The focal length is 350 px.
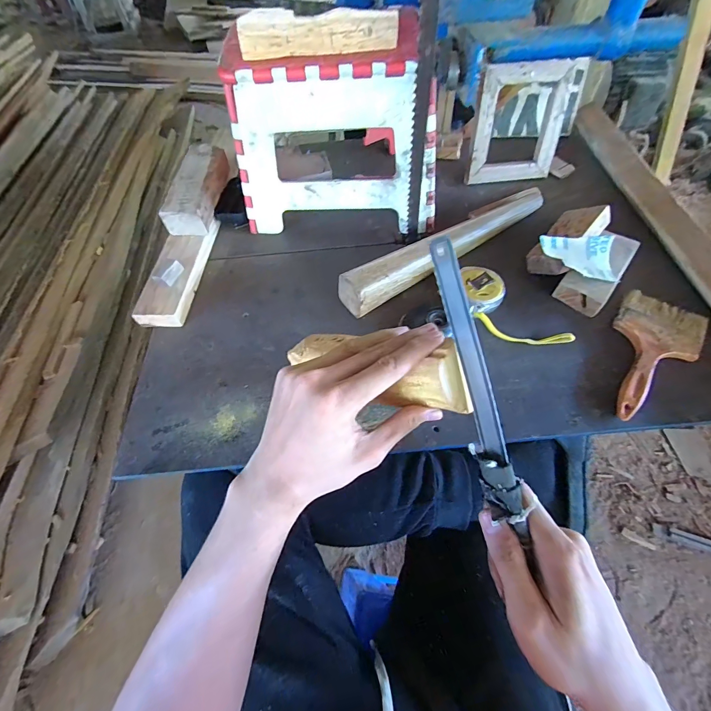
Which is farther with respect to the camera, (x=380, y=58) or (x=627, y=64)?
(x=627, y=64)

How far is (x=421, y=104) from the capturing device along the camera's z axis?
1.199 feet

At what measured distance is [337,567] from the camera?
3.105ft

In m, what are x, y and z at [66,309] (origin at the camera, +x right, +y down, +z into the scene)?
(-0.921, -0.147, 1.119)

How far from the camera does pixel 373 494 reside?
45.0 centimetres

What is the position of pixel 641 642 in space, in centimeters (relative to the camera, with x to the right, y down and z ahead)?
(68.3, 68.6, 83.4)

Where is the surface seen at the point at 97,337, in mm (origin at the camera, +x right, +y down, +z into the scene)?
(-822, -57, 1116)

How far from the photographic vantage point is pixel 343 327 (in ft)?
1.494

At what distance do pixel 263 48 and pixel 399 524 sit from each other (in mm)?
599

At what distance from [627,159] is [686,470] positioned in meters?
0.979

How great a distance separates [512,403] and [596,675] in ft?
0.758

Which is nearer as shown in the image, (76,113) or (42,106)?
(42,106)

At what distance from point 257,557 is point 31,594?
3.257 feet

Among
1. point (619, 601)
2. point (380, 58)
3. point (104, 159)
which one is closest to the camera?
point (380, 58)

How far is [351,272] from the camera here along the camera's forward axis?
17.50 inches

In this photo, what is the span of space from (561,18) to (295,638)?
1.540 meters

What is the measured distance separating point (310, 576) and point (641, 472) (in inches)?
43.78

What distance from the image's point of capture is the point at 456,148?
652 millimetres

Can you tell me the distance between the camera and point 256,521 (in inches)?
9.29

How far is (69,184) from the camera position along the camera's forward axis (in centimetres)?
128.0

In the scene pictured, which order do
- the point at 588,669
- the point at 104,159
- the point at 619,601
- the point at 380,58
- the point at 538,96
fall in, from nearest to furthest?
1. the point at 588,669
2. the point at 380,58
3. the point at 538,96
4. the point at 619,601
5. the point at 104,159

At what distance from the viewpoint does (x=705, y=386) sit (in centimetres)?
40.3
